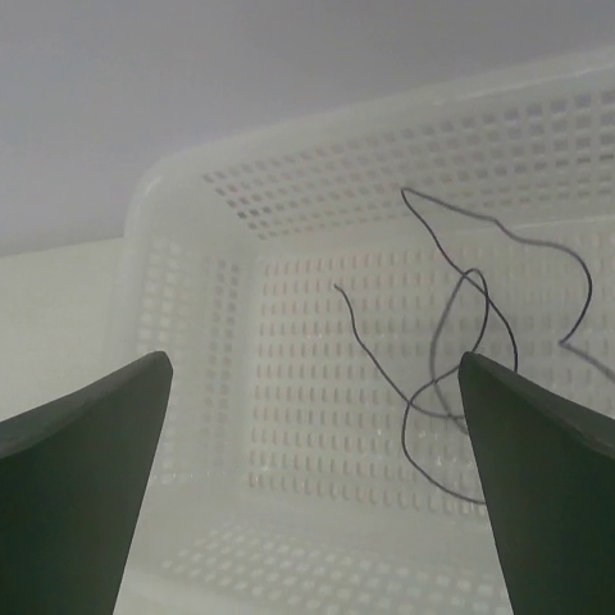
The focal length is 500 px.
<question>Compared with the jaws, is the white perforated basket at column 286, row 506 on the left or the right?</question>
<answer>For the white perforated basket, it's left.</answer>
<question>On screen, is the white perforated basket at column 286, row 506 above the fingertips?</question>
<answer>No.</answer>
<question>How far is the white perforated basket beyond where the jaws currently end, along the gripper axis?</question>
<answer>Estimated 1.4 inches.</answer>
